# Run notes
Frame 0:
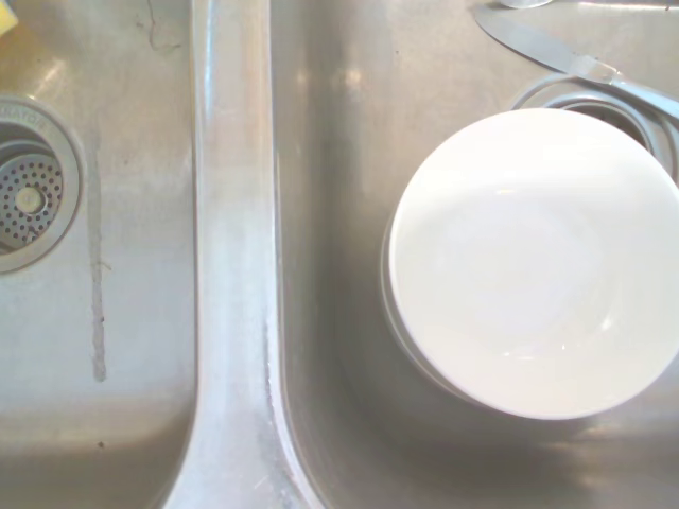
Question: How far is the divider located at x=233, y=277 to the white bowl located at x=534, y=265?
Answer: It comes to 18.6 cm.

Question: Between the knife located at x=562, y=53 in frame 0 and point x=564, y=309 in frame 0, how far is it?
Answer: It comes to 18.0 cm.

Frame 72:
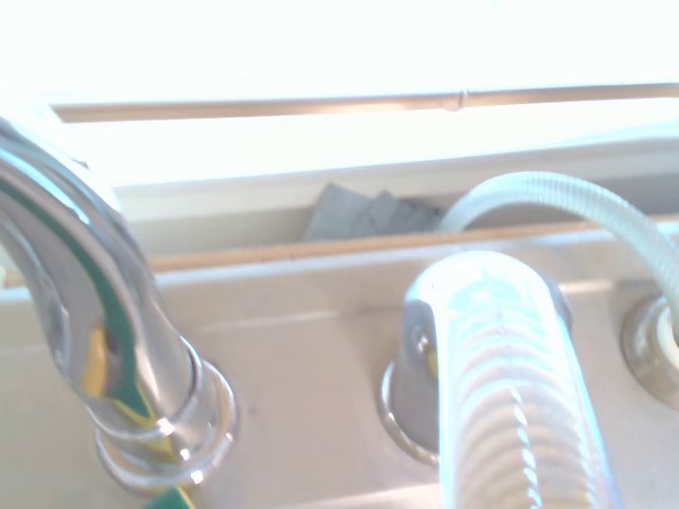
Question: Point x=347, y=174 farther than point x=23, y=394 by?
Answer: Roughly 14.8 cm farther from the camera.

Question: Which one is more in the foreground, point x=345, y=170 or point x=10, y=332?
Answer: Point x=10, y=332 is in front.

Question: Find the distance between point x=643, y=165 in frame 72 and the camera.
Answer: Its depth is about 44.0 cm.

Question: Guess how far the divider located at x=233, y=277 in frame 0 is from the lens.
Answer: That's 22.3 cm.

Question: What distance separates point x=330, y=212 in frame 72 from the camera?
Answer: The depth is 43.5 cm.

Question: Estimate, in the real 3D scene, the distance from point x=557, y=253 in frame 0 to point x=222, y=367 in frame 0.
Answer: roughly 20.4 cm

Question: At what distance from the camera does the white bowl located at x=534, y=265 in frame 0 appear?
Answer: The white bowl located at x=534, y=265 in frame 0 sits about 34.5 cm away.

